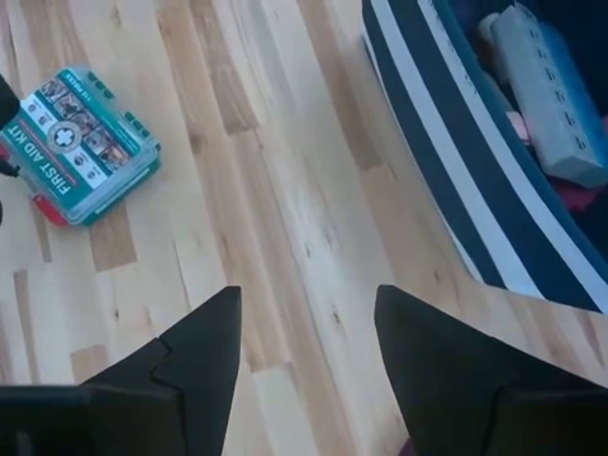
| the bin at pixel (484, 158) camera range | 0.28 meters |
